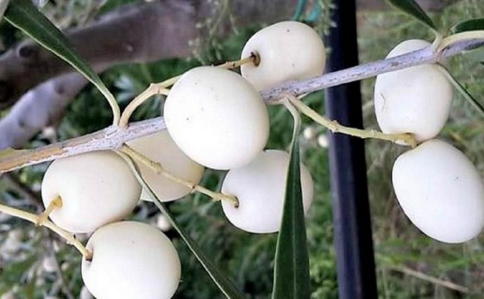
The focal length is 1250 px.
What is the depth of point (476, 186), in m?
0.232
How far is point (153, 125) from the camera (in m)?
0.230
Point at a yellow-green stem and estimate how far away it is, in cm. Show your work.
Pixel: (165, 90)
Edge pixels: (118, 122), (254, 54)
Apparent span = √((254 - 118)² + (122 - 54)²) = 152 px
Physical span ≈ 2.8 cm
Distance from the camera = focal length × physical span / apparent span = 1250 × 2.8 / 152 = 23.0 cm
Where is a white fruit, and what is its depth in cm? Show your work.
Pixel: (216, 118)
Edge pixels: (176, 82), (257, 153)
Apparent span = √((257 - 176)² + (153 - 82)²) = 108 px
Physical span ≈ 1.9 cm
Distance from the camera = focal length × physical span / apparent span = 1250 × 1.9 / 108 = 22.0 cm
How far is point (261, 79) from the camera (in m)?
0.242
